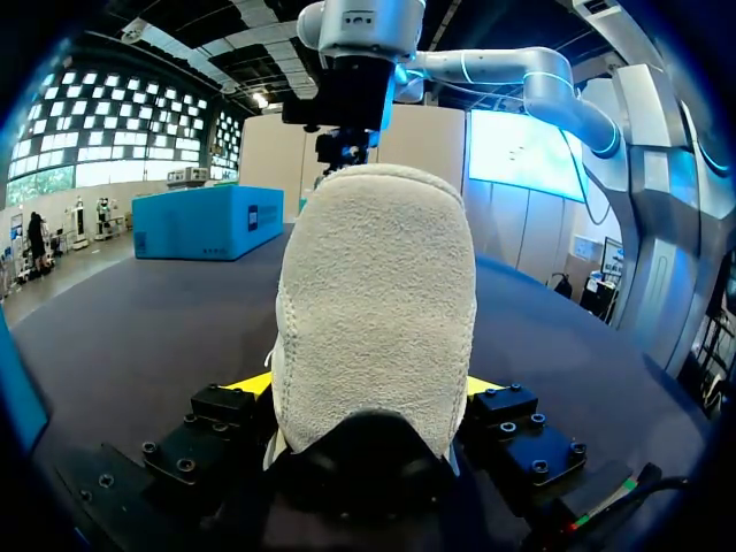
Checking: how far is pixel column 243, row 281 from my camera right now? 0.317 m.
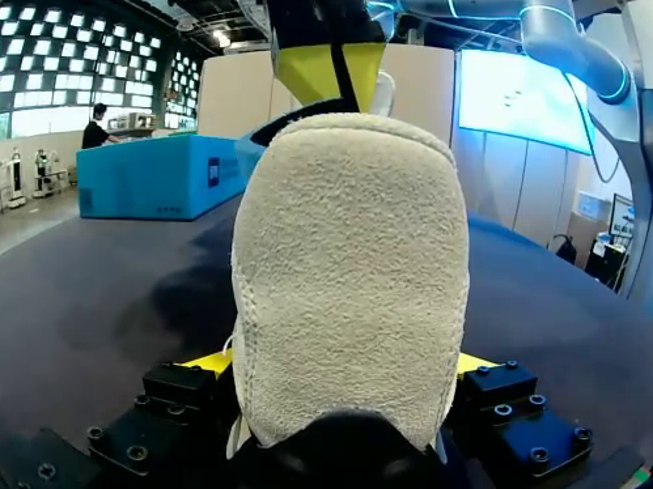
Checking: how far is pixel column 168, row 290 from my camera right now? 0.212 m.
